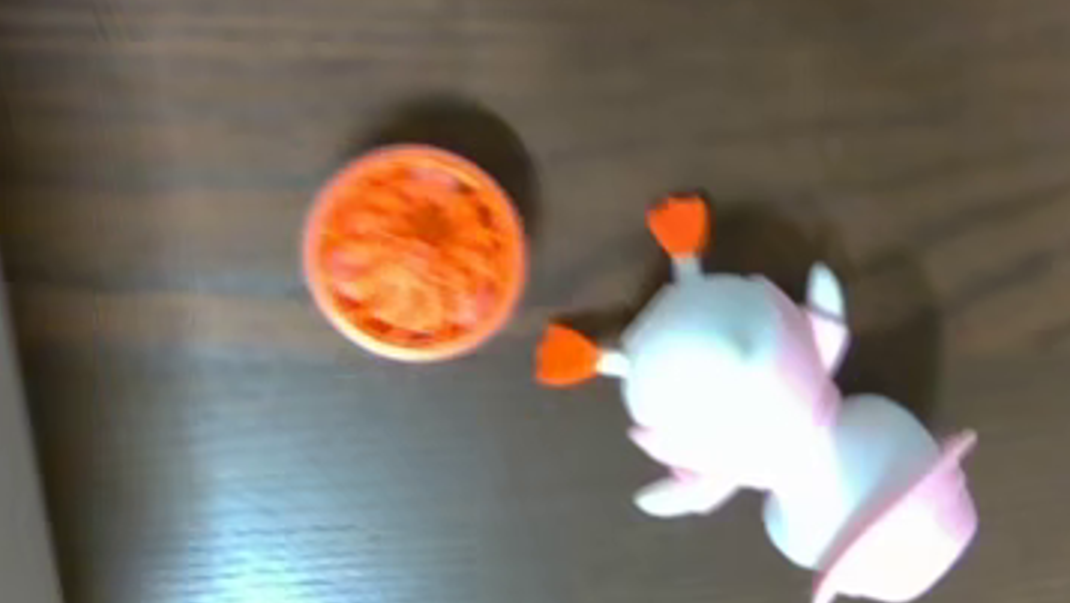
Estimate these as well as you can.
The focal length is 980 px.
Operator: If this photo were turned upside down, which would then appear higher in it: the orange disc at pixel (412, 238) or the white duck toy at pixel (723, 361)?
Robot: the white duck toy
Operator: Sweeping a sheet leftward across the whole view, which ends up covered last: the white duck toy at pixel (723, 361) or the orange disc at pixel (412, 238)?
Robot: the orange disc
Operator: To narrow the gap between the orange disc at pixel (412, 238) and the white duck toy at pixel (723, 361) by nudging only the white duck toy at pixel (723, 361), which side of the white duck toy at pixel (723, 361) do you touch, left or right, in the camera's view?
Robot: right
